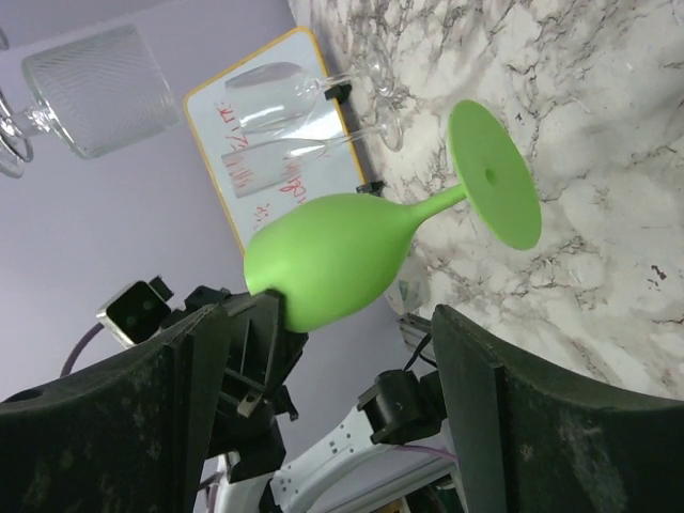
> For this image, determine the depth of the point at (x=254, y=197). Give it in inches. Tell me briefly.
Roughly 29.1in from the viewpoint.
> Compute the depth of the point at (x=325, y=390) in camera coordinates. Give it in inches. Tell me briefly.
About 33.4in.
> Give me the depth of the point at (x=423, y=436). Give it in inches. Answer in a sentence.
The camera is 20.8in from the point at (x=423, y=436).
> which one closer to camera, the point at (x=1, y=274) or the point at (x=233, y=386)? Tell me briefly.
Closer: the point at (x=233, y=386)
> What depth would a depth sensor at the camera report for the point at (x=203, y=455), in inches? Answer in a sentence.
That's 4.7in.
